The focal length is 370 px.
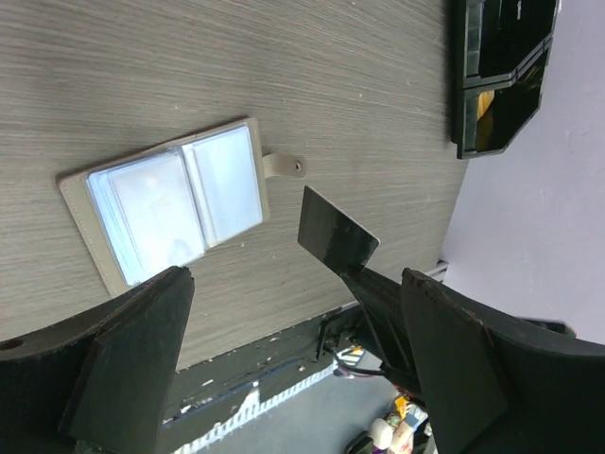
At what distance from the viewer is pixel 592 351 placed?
63 millimetres

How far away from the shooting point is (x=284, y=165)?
35.3 centimetres

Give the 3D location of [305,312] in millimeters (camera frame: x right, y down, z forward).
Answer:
(3, 110, 488)

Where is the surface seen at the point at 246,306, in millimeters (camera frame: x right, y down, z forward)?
(-62, 84, 402)

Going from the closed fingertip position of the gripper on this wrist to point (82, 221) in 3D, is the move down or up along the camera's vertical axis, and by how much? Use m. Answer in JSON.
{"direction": "up", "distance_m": 0.023}

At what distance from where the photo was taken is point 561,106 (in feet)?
2.037

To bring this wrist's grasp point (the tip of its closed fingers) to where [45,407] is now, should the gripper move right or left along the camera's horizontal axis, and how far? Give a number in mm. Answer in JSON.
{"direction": "left", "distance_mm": 40}

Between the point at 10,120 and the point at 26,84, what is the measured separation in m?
0.022

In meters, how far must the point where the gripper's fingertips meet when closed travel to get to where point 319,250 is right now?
0.106

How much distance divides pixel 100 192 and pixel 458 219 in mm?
687

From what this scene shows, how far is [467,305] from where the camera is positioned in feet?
0.323

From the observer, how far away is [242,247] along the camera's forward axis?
36.8 cm

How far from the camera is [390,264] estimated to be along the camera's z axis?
0.614 metres

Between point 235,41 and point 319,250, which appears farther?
point 235,41

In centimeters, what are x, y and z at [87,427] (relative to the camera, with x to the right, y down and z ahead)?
(-4.4, 4.1, 7.5)

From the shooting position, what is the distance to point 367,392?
73.6 cm

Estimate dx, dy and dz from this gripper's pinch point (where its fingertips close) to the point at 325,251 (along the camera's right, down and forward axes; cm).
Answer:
(1.8, -0.3, 10.1)

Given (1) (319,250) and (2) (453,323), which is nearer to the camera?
(2) (453,323)

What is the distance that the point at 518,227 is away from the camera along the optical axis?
0.688 metres

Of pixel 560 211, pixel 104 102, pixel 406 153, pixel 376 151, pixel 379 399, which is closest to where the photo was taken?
pixel 104 102

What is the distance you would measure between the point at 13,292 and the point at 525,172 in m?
0.745

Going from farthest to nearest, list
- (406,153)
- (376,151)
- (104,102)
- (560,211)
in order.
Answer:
(560,211) > (406,153) > (376,151) > (104,102)

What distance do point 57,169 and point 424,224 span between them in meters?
0.562

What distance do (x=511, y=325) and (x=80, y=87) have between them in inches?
10.16

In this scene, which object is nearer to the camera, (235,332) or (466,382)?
(466,382)

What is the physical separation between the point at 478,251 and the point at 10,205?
74.7 cm

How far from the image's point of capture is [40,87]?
21.3 cm
